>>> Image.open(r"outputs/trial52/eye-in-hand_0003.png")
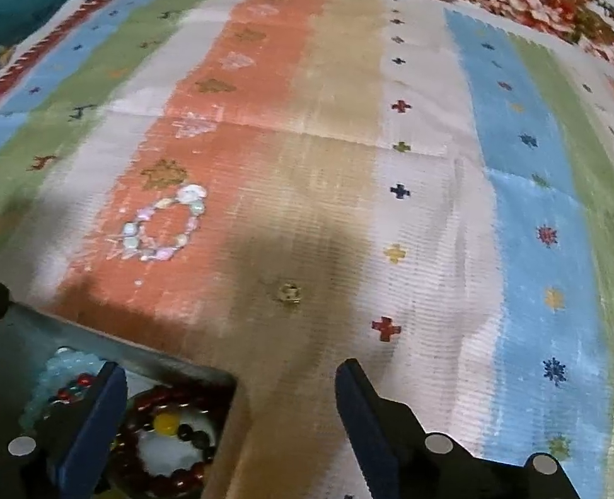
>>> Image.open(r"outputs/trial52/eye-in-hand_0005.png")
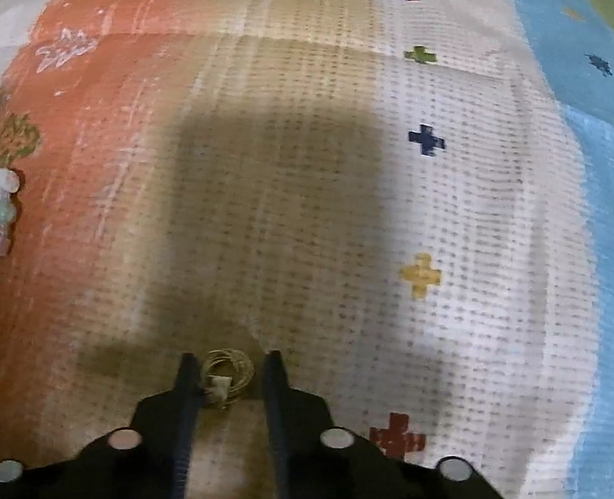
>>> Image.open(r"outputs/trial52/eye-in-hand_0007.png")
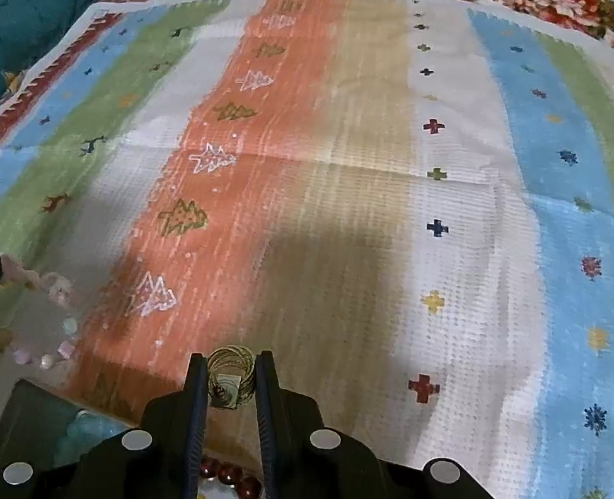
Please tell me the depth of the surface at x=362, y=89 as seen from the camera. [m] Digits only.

0.376

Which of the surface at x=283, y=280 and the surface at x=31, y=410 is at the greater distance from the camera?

surface at x=283, y=280

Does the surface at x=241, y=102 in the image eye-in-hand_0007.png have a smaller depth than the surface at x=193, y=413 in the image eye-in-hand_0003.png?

Nope.

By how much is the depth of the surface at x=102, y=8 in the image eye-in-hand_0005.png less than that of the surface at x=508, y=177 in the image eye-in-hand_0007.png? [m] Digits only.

0.118

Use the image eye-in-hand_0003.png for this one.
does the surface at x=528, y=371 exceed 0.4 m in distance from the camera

Nope.

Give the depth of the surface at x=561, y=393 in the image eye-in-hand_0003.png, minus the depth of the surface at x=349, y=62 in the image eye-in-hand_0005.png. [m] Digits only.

0.050

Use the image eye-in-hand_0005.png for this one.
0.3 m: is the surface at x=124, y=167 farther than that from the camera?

Nope.

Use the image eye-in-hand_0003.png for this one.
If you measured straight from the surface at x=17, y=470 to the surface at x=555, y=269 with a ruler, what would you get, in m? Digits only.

0.347

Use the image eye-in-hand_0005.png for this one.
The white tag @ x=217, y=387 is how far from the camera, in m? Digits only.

0.116

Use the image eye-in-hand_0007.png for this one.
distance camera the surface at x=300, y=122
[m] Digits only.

0.348

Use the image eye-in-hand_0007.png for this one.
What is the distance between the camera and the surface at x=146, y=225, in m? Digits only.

0.287

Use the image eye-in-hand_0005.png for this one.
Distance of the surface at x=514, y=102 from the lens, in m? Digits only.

0.165

